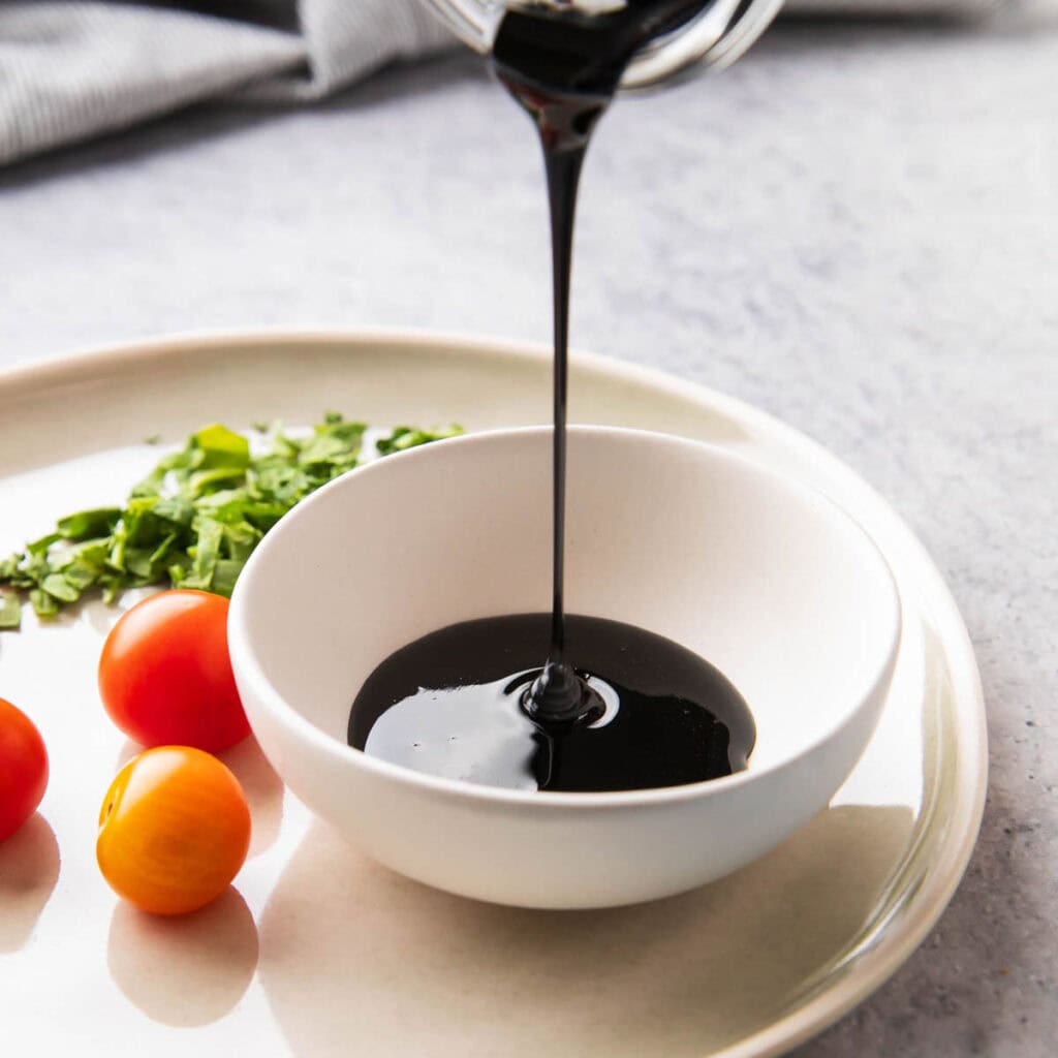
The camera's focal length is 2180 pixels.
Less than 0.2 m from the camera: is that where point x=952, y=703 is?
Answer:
no
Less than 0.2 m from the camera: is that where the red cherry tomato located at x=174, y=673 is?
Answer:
no
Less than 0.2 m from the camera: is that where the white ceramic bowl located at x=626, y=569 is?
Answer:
no
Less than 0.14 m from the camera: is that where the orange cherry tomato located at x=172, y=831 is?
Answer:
no
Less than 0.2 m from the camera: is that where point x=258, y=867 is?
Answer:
no
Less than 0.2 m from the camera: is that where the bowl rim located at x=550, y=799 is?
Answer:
no
